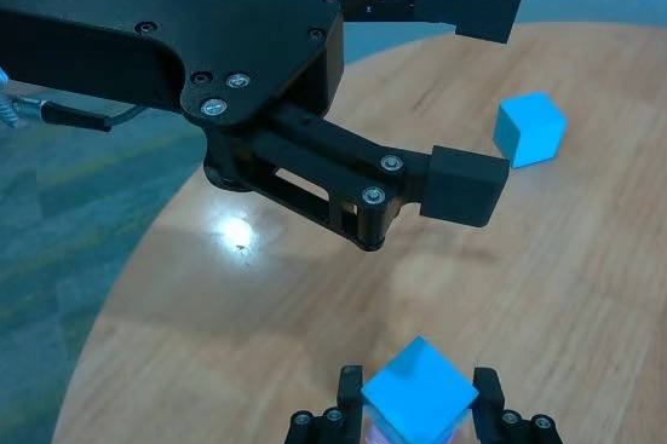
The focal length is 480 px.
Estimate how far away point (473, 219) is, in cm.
11.9
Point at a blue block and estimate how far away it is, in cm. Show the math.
Position in the image: (532, 126)
Opposite edges: (495, 138), (566, 120)
Size in the image = sqrt((566 - 495)**2 + (138 - 120)**2) = 73 px
Actual size ~ 4.5 cm
Distance = focal length * actual size / size in the image = 480 * 4.5 / 73 = 29.6 cm
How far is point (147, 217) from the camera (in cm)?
123.4
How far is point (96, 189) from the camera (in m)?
1.30
